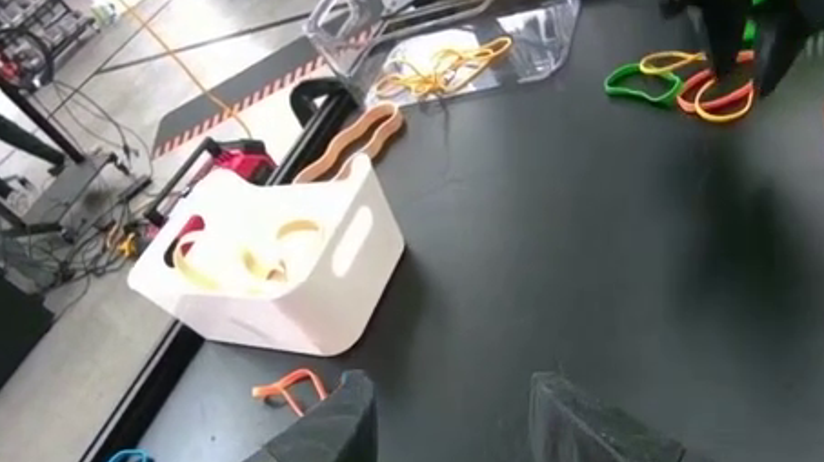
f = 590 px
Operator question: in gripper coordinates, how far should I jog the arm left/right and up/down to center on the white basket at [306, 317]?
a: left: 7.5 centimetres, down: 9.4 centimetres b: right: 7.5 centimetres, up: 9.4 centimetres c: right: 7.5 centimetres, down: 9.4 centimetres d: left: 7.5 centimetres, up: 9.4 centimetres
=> a
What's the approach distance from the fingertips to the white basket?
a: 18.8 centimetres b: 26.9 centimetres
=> b
